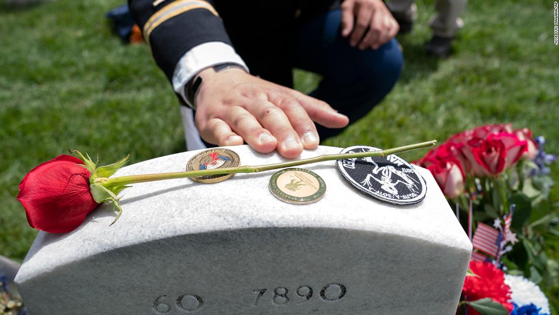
[request] depth from camera for the green rose stem located at [247, 168]
Options: 75.7cm | 44.8cm
[reply] 44.8cm
[request] Compared with the gold challenge coin located at [297, 185], is the spot at [222, 54] closer to the camera?
Options: No | Yes
[reply] No
[request] How far do you reckon the green rose stem located at [247, 168] is from the gold challenge coin located at [297, 185]?
Options: 11.4cm | 6.8cm | 4.1cm | 2.4cm
[reply] 4.1cm
[request] Estimate the camera's range to the spot at [269, 173].
Options: 73.6cm | 46.4cm
[reply] 46.4cm
[request] Checking: how far is the spot at [212, 195] from my camera right now?
Options: 92.0cm | 44.1cm
[reply] 44.1cm
